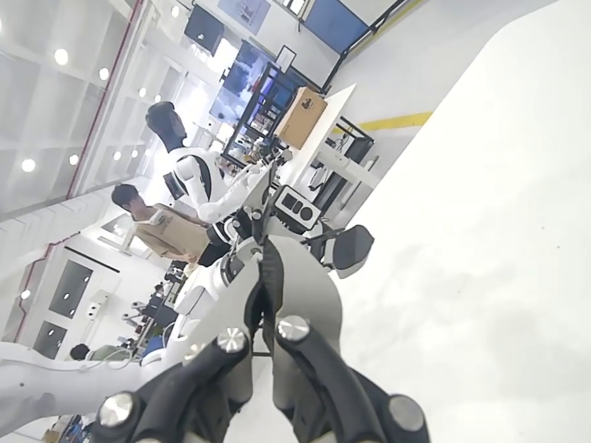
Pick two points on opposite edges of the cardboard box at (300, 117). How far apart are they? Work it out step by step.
True span ≈ 33.3 cm
Endpoints: (286, 142), (315, 93)
Span in pixels = √((315 − 286)² + (142 − 93)²) = 57 px
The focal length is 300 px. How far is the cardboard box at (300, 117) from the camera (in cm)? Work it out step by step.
Depth = focal length × true span / span in pixels = 300 × 33.3 / 57 = 175.3 cm
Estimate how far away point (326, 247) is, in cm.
28.5
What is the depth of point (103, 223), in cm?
515.9
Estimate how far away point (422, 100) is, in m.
2.053
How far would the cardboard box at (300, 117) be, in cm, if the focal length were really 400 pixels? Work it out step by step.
Depth = focal length × true span / span in pixels = 400 × 33.3 / 57 = 233.7 cm
